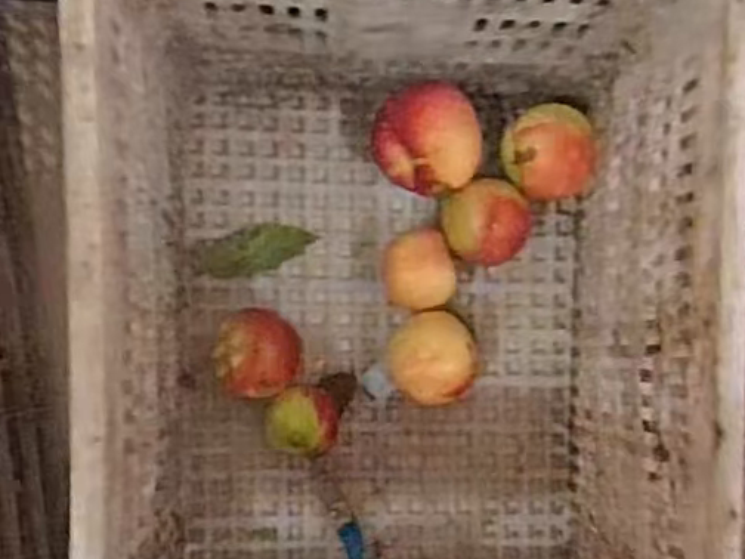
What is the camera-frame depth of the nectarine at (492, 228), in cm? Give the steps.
Opposite edges: (438, 223), (534, 223)
True span parallel to the image plane ~ 7.3 cm
Span in the image = 534 - 438 = 96 px
Focal length ~ 860 px
Depth = focal length * true span / span in the image = 860 * 7.3 / 96 = 65.4 cm
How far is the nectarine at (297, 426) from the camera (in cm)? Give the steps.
Opposite edges: (264, 421), (339, 421)
True span parallel to the image plane ~ 5.7 cm
Span in the image = 339 - 264 = 75 px
Depth = focal length * true span / span in the image = 860 * 5.7 / 75 = 65.4 cm
